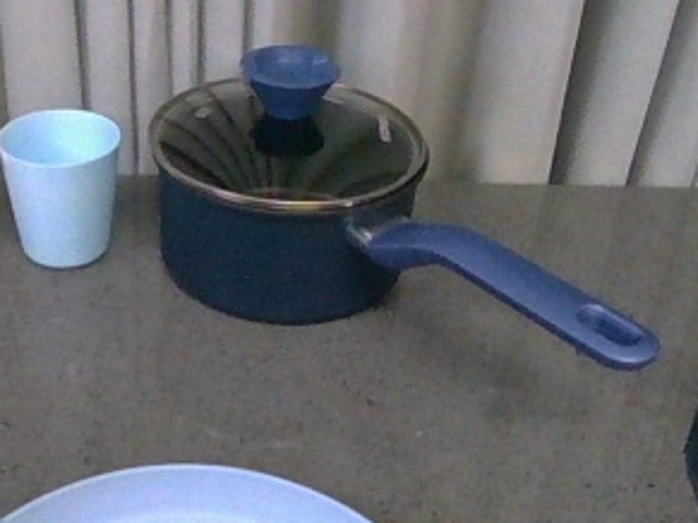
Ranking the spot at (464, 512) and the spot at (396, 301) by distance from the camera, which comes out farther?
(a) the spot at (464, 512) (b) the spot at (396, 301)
b
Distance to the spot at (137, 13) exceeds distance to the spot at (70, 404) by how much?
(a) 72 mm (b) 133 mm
b
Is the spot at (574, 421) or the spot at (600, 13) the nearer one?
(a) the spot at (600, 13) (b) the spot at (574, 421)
b
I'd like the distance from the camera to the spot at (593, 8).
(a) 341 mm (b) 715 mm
b
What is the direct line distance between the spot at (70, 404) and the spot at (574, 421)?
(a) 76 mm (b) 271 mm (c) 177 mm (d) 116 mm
b
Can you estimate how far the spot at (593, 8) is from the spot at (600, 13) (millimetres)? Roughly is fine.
7 mm
